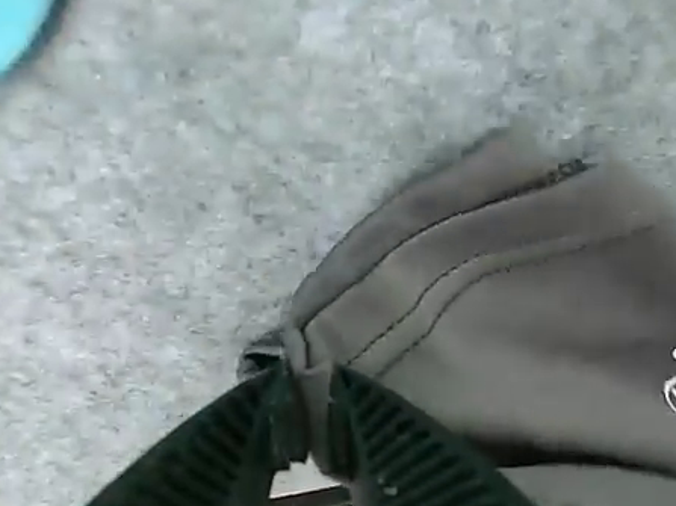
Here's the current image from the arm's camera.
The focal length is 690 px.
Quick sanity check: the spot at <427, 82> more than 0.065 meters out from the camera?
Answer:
Yep
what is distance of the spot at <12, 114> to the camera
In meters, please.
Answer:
0.144 meters
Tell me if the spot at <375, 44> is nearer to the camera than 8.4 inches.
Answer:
Yep
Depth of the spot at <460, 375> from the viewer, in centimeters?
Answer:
17.4 centimeters
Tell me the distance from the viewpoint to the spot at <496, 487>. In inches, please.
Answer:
3.6 inches
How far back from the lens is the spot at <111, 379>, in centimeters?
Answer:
19.8 centimeters
